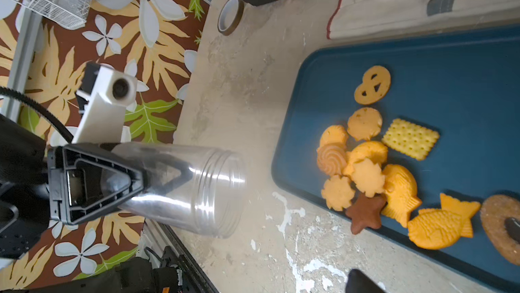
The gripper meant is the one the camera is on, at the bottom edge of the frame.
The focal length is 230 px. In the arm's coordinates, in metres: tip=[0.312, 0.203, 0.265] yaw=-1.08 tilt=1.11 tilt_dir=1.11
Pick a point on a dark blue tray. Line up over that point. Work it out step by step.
Dark blue tray: at (474, 83)
Where the gripper would land: (407, 260)
Error right in the image ≈ 0.094 m
Error up in the image ≈ 0.159 m
Image right, in the arm's axes = (cos(yaw), sin(yaw)) = (cos(-1.08), sin(-1.08)) = (0.471, -0.882)
Image up, in the arm's axes = (-sin(yaw), cos(yaw)) = (0.882, 0.471)
Move = error right · image right + error up · image up = 0.094 · (0.471, -0.882) + 0.159 · (0.882, 0.471) = (0.185, -0.008) m
Goal = tip + move = (0.312, 0.203) + (0.185, -0.008) = (0.497, 0.195) m
Distance to move = √(0.185² + (-0.008)²) = 0.185 m
Lined up already (within 0.02 m)? 0.185 ≥ 0.02, so no
